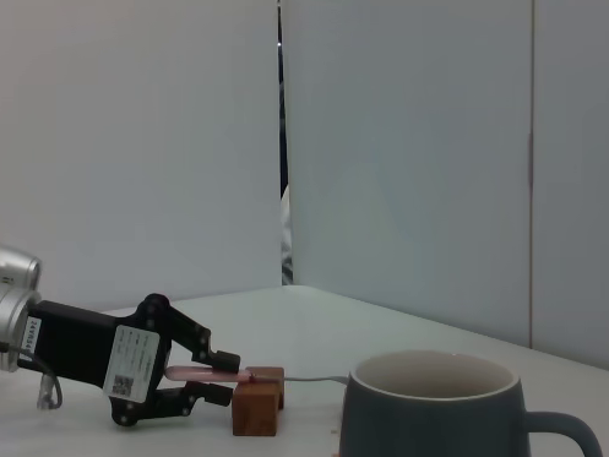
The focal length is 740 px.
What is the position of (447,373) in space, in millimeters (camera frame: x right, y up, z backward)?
(74, -75, -386)

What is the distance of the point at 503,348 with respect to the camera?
0.73 metres

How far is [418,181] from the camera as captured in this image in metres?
0.83

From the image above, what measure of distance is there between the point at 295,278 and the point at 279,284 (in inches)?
1.19

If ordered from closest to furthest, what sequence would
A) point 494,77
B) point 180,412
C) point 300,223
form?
point 180,412 < point 494,77 < point 300,223

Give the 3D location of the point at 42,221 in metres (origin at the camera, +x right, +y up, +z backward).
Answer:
(-0.305, 0.009, -0.866)

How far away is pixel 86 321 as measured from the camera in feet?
1.65

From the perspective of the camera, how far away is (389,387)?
382mm

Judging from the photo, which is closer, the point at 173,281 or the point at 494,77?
the point at 494,77

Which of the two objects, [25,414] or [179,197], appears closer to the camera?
[25,414]

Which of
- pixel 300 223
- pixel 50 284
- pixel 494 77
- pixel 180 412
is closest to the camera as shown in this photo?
pixel 180 412

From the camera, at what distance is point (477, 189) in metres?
0.76

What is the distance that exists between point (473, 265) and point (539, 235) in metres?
0.09

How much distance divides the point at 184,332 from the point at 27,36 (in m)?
0.48

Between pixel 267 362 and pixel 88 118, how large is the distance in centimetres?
39.0

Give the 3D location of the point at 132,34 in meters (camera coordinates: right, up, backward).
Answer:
(-0.207, 0.234, -0.898)

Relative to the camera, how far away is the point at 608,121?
0.63 metres

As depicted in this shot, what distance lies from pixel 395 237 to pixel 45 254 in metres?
0.41

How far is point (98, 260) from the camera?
90.5 cm

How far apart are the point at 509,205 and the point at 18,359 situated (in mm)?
465

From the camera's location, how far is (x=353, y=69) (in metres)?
0.91

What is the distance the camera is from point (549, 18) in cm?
66.6

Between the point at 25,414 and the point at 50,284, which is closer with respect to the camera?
the point at 25,414
